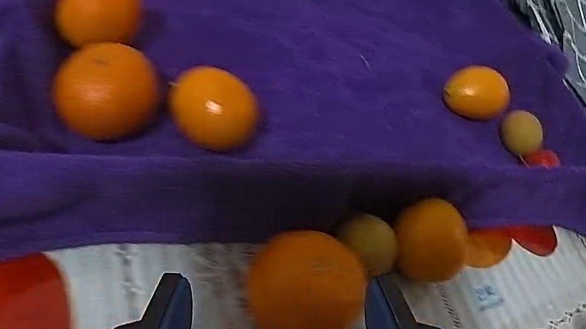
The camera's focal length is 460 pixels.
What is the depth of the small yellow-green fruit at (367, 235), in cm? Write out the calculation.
Actual size ≈ 2.4 cm
Edges: (353, 218), (393, 267)
Size in pixels = sqrt((393 - 353)^2 + (267 - 218)^2) = 63 px
Distance from the camera = focal length * actual size / size in pixels = 460 * 2.4 / 63 = 17.5 cm
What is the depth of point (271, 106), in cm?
21.9
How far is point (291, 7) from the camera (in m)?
0.28
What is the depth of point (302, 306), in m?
0.14
